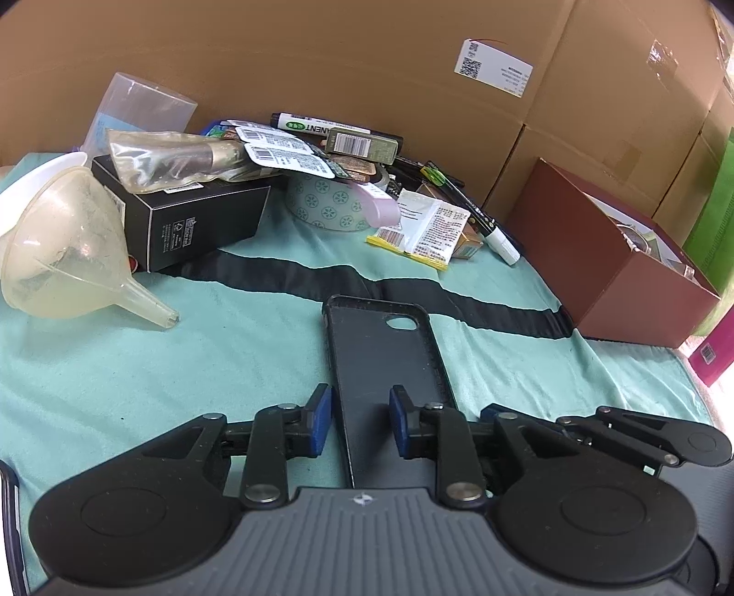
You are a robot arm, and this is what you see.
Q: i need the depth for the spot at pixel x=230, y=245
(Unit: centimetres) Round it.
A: Roughly 23 centimetres.
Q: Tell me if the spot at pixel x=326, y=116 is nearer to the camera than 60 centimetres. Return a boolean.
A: true
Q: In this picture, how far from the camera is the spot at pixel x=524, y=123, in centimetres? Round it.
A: 29 centimetres from the camera.
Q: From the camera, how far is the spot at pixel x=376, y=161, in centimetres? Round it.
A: Roughly 28 centimetres from the viewpoint.
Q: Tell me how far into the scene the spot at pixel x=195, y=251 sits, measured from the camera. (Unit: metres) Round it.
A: It's 0.20 metres away.
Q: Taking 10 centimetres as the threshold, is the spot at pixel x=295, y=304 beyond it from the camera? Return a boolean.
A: true
